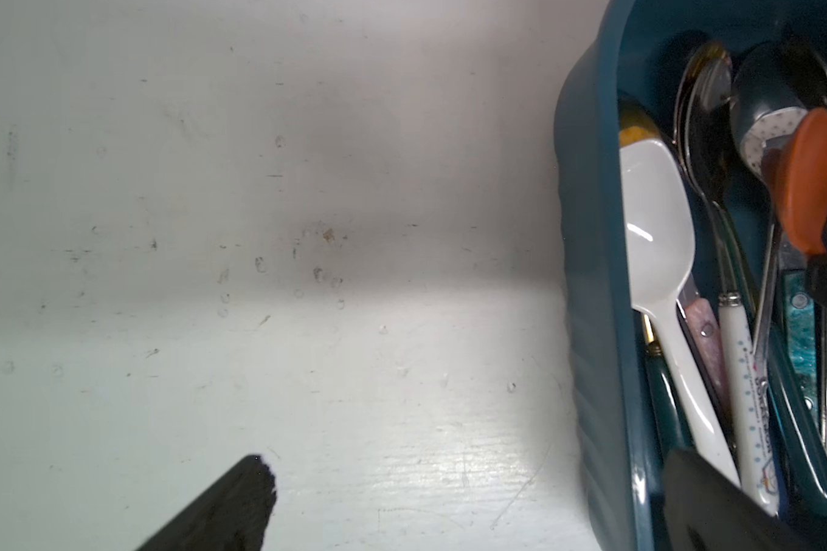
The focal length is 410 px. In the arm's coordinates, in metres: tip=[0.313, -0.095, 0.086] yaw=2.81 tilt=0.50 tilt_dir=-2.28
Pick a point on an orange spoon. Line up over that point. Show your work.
Orange spoon: at (804, 166)
Where the gripper would land: (436, 368)
Gap right in the image ~ 0.130 m
Gap up in the image ~ 0.075 m
Image right, in the arm's axes = (cos(yaw), sin(yaw)) = (cos(2.81), sin(2.81)) = (-0.946, 0.326)
Image up, in the arm's axes = (-sin(yaw), cos(yaw)) = (-0.326, -0.946)
Move = gap right * image right + gap up * image up = 0.130 * (-0.946, 0.326) + 0.075 * (-0.326, -0.946) = (-0.147, -0.029) m
Goal = tip + move = (0.313, -0.095) + (-0.147, -0.029) = (0.166, -0.124) m
Length of the move = sqrt((-0.147)**2 + (-0.029)**2) = 0.150 m
Lined up to begin with (within 0.02 m)? 0.150 >= 0.02, so no
